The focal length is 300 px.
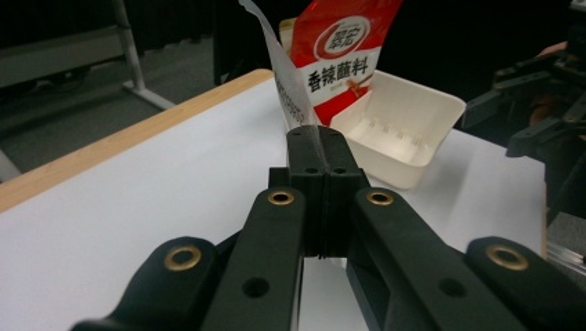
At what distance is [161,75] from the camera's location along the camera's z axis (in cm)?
203.5

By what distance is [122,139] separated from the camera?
0.447m

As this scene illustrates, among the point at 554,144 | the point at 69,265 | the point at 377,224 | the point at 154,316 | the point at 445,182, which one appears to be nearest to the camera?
the point at 154,316

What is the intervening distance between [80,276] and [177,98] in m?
1.706

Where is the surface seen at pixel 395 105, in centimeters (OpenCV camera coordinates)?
(16.4, -9.6, 47.7)

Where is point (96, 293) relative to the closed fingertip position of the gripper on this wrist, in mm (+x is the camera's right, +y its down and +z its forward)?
(-179, 118, 156)

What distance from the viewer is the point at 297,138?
11.1cm

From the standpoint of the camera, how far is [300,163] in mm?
93

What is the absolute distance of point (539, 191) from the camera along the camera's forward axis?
42.9cm

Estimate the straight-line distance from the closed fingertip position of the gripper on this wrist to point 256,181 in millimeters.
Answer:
288

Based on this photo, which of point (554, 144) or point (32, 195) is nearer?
point (554, 144)

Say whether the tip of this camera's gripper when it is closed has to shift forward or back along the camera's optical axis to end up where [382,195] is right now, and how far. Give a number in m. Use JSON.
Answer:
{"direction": "back", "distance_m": 0.028}

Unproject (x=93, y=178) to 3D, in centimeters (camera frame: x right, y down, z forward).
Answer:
(-24.6, 1.6, 36.7)

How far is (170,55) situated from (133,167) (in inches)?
87.69

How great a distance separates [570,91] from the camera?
27.1cm

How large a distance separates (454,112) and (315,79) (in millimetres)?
202

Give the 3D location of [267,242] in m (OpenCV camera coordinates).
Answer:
(-0.005, 0.016, 0.062)

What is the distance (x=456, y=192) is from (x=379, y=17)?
25.9 cm

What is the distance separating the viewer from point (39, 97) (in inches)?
66.96

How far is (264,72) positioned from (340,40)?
329mm

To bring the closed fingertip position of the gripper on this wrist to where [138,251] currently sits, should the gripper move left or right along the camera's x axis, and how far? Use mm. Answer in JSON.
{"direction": "left", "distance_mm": 157}

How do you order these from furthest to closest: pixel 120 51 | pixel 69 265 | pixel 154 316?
pixel 120 51, pixel 69 265, pixel 154 316

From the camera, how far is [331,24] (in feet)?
1.184

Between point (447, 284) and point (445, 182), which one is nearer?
point (447, 284)

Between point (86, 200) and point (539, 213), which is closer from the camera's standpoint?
point (86, 200)

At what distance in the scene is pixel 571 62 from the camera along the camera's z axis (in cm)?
27.1

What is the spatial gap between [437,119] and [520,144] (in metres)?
0.221
